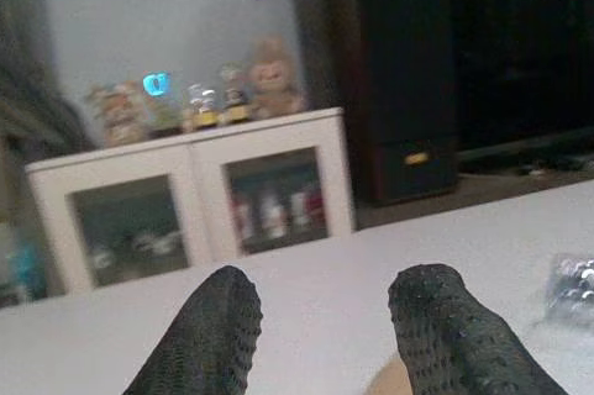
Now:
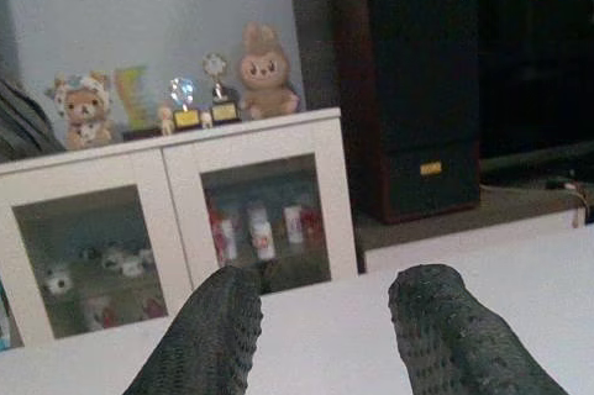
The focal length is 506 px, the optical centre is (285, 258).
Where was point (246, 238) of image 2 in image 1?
[260, 220]
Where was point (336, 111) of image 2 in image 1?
[334, 111]
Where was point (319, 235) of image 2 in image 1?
[321, 217]
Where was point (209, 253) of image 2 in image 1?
[228, 233]
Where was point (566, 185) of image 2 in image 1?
[532, 172]
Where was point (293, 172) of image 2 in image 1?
[299, 163]
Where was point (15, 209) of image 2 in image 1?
[67, 196]
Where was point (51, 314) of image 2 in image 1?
[94, 283]
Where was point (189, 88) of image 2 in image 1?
[206, 92]
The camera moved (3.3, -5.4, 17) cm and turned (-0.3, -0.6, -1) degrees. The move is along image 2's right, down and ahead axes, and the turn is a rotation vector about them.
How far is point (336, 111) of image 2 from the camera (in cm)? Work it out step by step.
Match in image 1: (334, 111)
Lens distortion: small
Corrected for the turn = (334, 111) rotated by (0.3, 0.6, 1) degrees = (342, 109)
Shift in x = 342 - 336 = 6 px, too small to triangulate
Depth ≈ 95.2 cm
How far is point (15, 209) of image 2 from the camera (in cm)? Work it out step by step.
Match in image 1: (67, 196)
Lens distortion: small
Corrected for the turn = (67, 196) rotated by (0.3, 0.6, 1) degrees = (74, 190)
Shift in x = 74 - 15 = 59 px
Pixels from centre = 74 - 285 = -211 px
Depth = (focal length * move right - pixels from centre * move ahead) / shift = (506 * 3.3 - (-211) * 17) / 59 = (1669.8 - (-3587)) / 59 = 5256.8 / 59 = 89.1 cm
